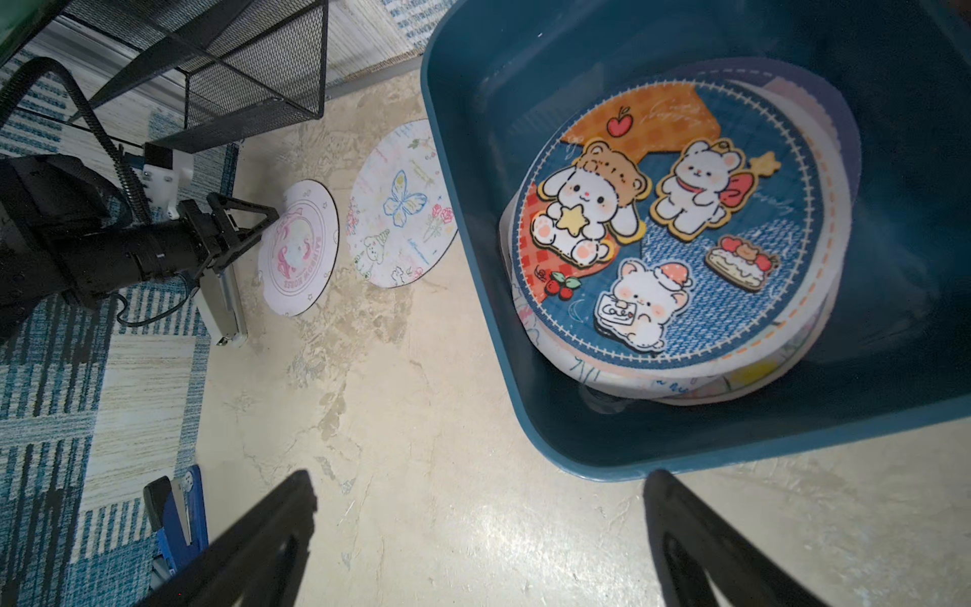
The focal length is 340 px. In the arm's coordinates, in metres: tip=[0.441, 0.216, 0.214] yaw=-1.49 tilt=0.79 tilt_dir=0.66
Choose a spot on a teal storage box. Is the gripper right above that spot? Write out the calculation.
Teal storage box: at (474, 158)
Spot straight below the gripper: (598, 417)
Error right in the picture ≈ -0.097 m
Error up in the picture ≈ 0.210 m
Picture right, in the arm's axes = (cos(yaw), sin(yaw)) = (cos(-1.49), sin(-1.49)) = (0.081, -0.997)
Picture up, in the arm's axes = (-sin(yaw), cos(yaw)) = (0.997, 0.081)
Move = error right · picture right + error up · picture up = -0.097 · (0.081, -0.997) + 0.210 · (0.997, 0.081) = (0.202, 0.114) m
Goal = tip + move = (0.441, 0.216) + (0.202, 0.114) = (0.643, 0.330) m
Length of the move = √(0.202² + 0.114²) = 0.232 m
Lined up (within 0.02 m)? 0.232 ≥ 0.02, so no
